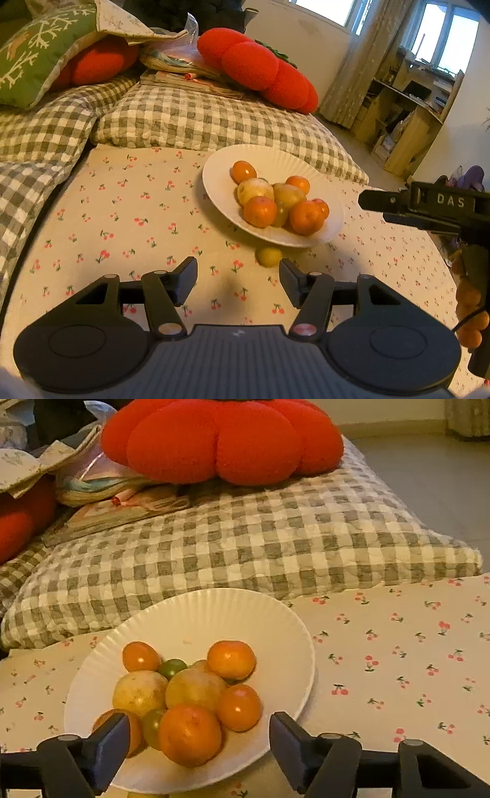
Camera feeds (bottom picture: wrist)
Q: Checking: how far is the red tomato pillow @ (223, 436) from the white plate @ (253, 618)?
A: Roughly 24.9 centimetres
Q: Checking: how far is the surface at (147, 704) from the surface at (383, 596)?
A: Roughly 25.0 centimetres
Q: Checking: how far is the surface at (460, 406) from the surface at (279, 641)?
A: Roughly 216.2 centimetres
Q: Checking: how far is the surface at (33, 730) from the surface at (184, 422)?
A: Roughly 41.1 centimetres
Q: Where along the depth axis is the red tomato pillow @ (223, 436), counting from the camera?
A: Roughly 44.5 centimetres
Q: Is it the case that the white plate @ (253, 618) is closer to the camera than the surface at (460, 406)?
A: Yes
